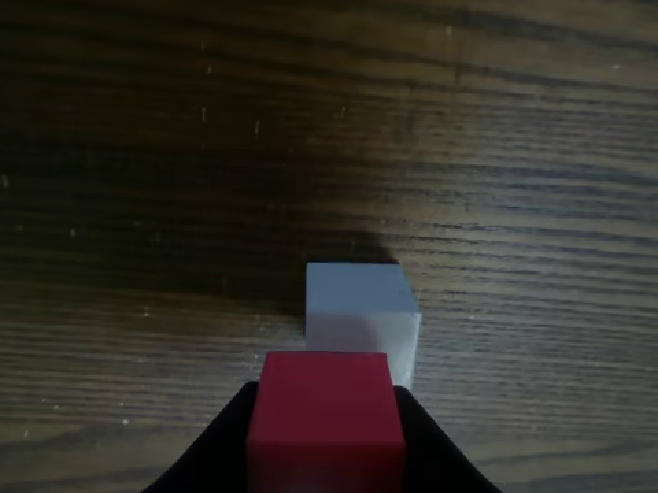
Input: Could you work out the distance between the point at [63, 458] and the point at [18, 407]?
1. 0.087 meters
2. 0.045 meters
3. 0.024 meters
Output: 3. 0.024 meters
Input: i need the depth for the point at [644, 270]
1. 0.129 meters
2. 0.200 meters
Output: 1. 0.129 meters
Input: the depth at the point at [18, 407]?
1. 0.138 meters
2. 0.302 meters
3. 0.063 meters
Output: 1. 0.138 meters
